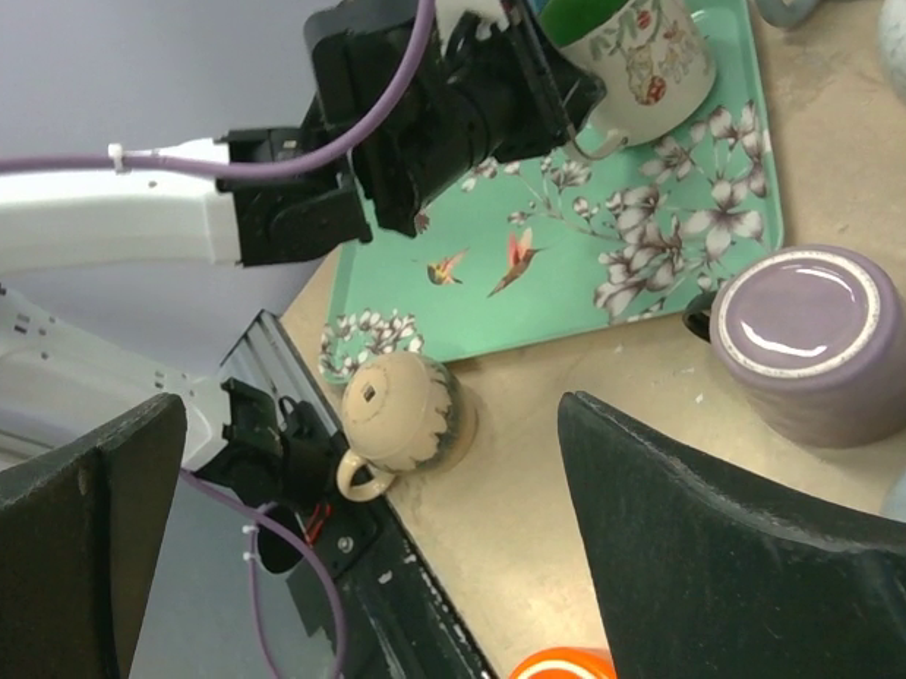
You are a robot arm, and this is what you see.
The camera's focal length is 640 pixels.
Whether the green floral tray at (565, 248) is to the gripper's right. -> yes
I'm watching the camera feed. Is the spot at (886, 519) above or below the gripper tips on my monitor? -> In the image, the spot at (886, 519) is below the gripper tips.
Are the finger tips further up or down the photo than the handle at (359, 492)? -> In the photo, the finger tips appear further up.
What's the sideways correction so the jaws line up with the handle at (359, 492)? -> Looks like 1.4 centimeters left.
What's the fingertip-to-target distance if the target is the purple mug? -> approx 26.5 centimeters
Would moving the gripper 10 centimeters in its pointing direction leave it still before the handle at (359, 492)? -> yes
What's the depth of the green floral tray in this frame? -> That's 53.6 centimeters.
